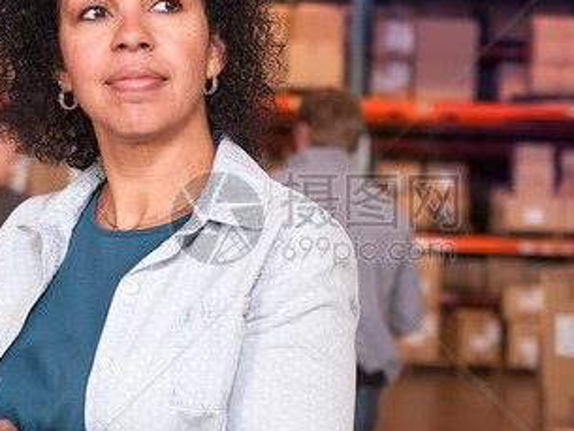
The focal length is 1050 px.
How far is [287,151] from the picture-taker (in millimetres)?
7224

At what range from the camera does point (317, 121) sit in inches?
109

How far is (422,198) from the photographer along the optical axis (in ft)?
20.4

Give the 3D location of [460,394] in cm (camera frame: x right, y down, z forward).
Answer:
(112, 116, 673)

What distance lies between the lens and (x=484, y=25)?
7.82 m

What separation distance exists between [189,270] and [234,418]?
0.14 metres

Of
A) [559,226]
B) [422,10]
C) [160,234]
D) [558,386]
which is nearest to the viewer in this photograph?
[160,234]

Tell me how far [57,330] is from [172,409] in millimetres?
181

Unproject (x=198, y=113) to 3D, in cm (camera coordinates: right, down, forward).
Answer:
(-10, -11, 114)

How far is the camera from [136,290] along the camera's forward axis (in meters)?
0.98

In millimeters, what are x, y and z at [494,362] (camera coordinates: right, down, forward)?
(1453, 1029, 7285)

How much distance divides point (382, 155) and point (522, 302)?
4.88ft

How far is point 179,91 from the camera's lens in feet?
3.54

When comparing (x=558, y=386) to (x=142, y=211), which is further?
(x=558, y=386)

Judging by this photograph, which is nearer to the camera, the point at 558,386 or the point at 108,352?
the point at 108,352

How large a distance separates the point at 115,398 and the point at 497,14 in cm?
741

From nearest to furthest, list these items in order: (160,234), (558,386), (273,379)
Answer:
(273,379) → (160,234) → (558,386)

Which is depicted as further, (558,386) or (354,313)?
(558,386)

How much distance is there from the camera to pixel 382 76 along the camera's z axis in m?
5.92

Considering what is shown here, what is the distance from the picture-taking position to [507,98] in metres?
5.84

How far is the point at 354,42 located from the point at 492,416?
2.32 meters

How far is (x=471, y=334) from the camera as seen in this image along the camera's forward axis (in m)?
7.25

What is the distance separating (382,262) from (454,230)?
14.1 ft
